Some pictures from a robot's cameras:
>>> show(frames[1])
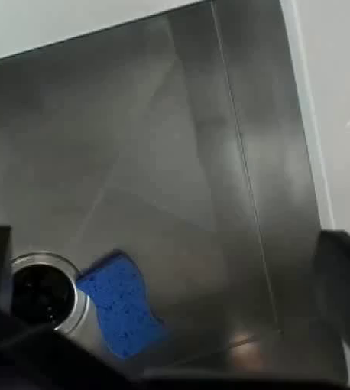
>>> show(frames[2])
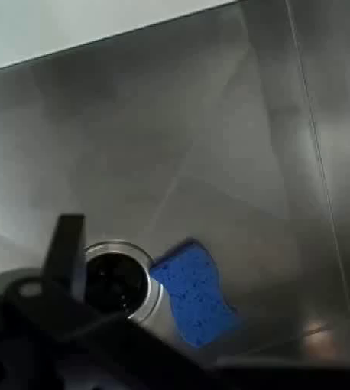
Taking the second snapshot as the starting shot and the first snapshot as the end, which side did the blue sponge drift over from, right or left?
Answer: right
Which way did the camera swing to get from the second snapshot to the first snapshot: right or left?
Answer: right
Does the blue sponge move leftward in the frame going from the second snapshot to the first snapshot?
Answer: yes
